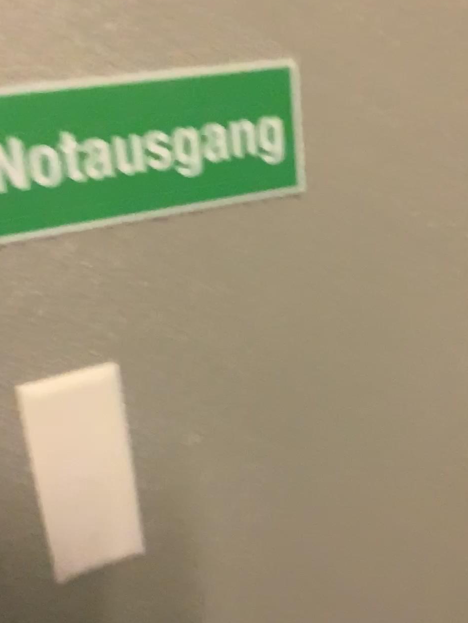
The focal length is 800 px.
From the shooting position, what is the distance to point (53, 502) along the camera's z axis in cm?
75

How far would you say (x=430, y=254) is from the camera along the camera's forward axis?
832 mm

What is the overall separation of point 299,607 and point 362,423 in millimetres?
234

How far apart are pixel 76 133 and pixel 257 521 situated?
0.45 meters

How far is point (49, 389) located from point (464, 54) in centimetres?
51

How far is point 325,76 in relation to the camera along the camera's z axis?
735 millimetres

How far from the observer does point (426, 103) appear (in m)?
0.78

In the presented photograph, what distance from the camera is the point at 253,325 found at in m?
0.78

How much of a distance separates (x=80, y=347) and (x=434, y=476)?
18.1 inches

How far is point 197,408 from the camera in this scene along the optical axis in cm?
78

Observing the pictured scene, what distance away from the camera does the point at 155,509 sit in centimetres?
79

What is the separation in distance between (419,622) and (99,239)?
643 millimetres

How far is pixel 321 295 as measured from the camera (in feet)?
2.63

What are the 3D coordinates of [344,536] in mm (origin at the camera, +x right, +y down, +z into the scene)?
(126, 258, 905)

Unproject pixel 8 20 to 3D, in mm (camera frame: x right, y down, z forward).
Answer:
(-172, -222, 617)

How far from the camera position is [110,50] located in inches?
25.7

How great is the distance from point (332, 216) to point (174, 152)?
177 millimetres

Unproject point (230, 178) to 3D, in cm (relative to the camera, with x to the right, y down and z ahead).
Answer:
(0, -12, 73)
